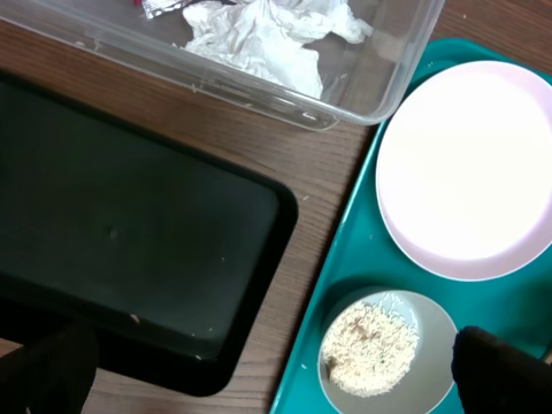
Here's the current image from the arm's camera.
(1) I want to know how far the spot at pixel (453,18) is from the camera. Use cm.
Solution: 31.9
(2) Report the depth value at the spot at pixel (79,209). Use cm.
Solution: 30.8
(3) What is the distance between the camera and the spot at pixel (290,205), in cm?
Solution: 32.1
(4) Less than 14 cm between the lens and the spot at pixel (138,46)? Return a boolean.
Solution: false
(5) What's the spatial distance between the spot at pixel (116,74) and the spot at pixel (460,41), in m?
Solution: 0.282
